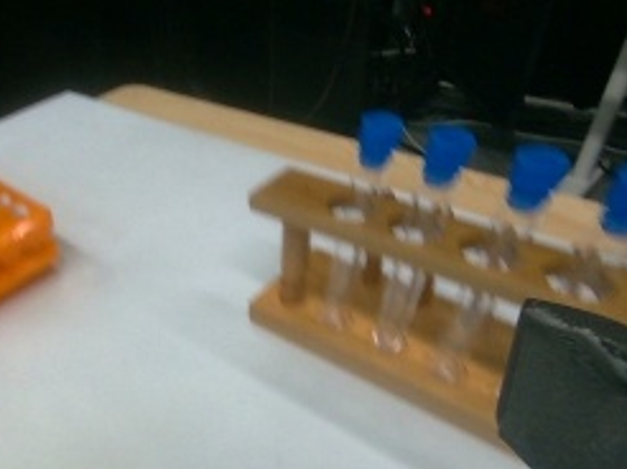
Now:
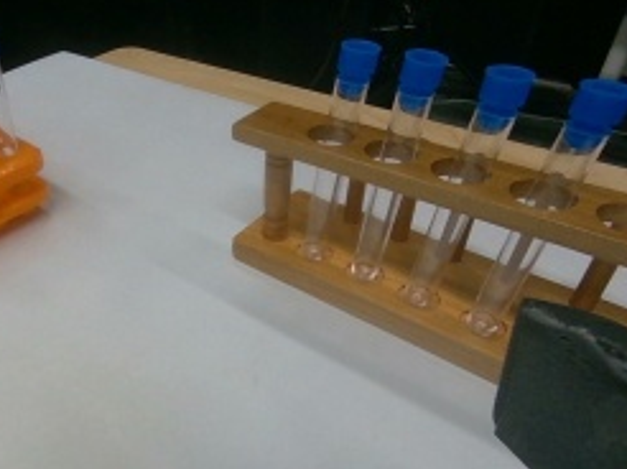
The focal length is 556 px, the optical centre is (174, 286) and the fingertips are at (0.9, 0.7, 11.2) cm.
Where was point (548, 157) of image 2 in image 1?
[584, 243]
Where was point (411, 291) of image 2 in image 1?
[439, 365]
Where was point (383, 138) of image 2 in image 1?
[406, 212]
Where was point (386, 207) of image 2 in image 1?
[410, 277]
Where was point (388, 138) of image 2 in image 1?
[412, 214]
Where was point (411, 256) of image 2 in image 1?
[437, 323]
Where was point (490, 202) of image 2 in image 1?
[525, 287]
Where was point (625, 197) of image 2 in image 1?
out of view
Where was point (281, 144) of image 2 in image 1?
[299, 215]
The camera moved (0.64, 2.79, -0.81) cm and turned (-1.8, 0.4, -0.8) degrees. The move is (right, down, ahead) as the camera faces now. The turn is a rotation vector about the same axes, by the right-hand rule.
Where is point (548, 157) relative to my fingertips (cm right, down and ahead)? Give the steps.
In image 1: (584, 243)
Lens distortion: small
Without the rotation = (584, 243) rotated by (1.8, -0.4, 0.8) degrees = (580, 231)
Parallax in y = 231 - 157 = 74 px
Pixels from centre = 231 - 286 = -55 px
Depth = (focal length * move down - pixels from centre * move ahead) / parallax = (556 * 2.79 - (-55) * (-0.81)) / 74 = (1551.24 - 44.55) / 74 = 1506.69 / 74 = 20.4 cm
Right of the camera = (x - centre x) * depth / focal length = (548 - 174) * 20.4 / 556 = 13.7 cm
Down from the camera = (y - centre y) * depth / focal length = (157 - 286) * 20.4 / 556 = -4.7 cm
From the fingertips = (right, down, depth) - fingertips = (13.7, -4.7, 20.4) - (0.9, 0.7, 11.2) = (12.8, -5.4, 9.2) cm
Between the fingers? no
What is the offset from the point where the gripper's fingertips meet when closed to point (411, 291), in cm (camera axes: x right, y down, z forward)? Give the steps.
In image 1: (439, 365)
Lens distortion: small
Without the rotation = (439, 365) rotated by (1.8, -0.4, 0.8) degrees = (432, 351)
Parallax in y = 351 - 291 = 60 px
Pixels from centre = 351 - 286 = 65 px
Depth = (focal length * move down - pixels from centre * move ahead) / parallax = (556 * 2.79 - 65 * (-0.81)) / 60 = (1551.24 - (-52.65)) / 60 = 1603.89 / 60 = 26.7 cm
Right of the camera = (x - centre x) * depth / focal length = (411 - 174) * 26.7 / 556 = 11.4 cm
Down from the camera = (y - centre y) * depth / focal length = (291 - 286) * 26.7 / 556 = 0.2 cm
From the fingertips = (right, down, depth) - fingertips = (11.4, 0.2, 26.7) - (0.9, 0.7, 11.2) = (10.5, -0.5, 15.5) cm
Between the fingers? no
